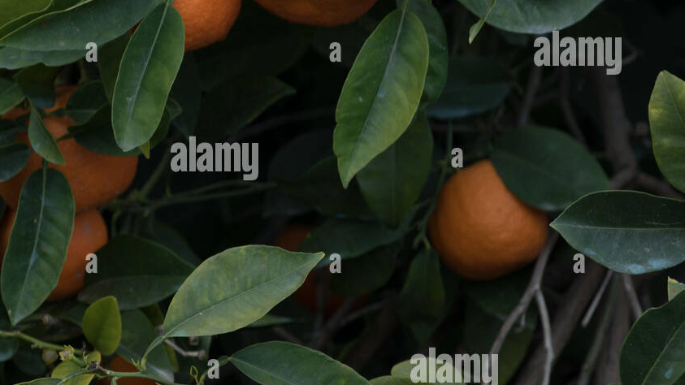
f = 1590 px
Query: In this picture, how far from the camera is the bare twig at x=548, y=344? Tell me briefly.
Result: The camera is separated from the bare twig at x=548, y=344 by 91.3 centimeters.
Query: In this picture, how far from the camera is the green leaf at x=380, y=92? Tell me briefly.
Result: The camera is separated from the green leaf at x=380, y=92 by 79.3 centimeters.
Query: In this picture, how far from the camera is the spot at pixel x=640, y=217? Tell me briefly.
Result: The camera is separated from the spot at pixel x=640, y=217 by 80.6 centimeters.
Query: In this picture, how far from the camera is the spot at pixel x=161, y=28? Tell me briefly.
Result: The camera is separated from the spot at pixel x=161, y=28 by 77.7 centimeters.
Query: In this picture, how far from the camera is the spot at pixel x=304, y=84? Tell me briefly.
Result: The camera is separated from the spot at pixel x=304, y=84 by 115.3 centimeters.
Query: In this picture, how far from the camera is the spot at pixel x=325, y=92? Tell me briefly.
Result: The camera is separated from the spot at pixel x=325, y=92 by 113.6 centimeters.
